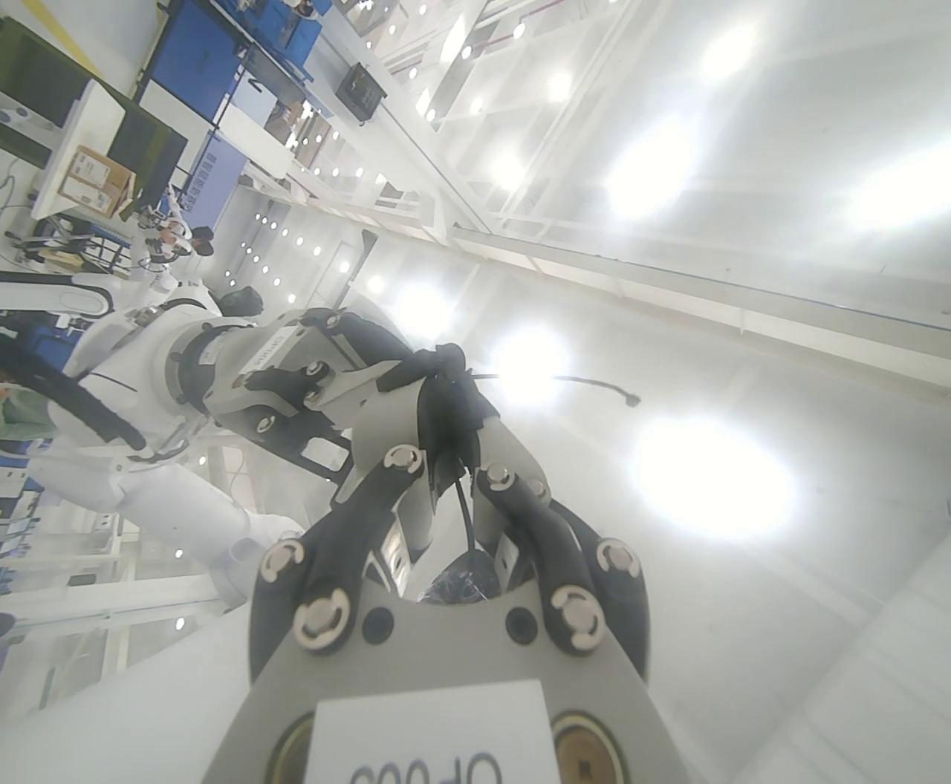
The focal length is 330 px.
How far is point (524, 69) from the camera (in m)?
5.56
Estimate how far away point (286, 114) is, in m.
5.36
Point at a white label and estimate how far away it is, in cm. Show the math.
Pixel: (490, 733)
Endpoints: (313, 732), (550, 732)
Size in the image = 550 - 313 = 237 px
Actual size ≈ 3.4 cm
Depth = focal length · actual size / size in the image = 330 · 3.4 / 237 = 4.7 cm
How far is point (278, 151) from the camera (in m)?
5.54
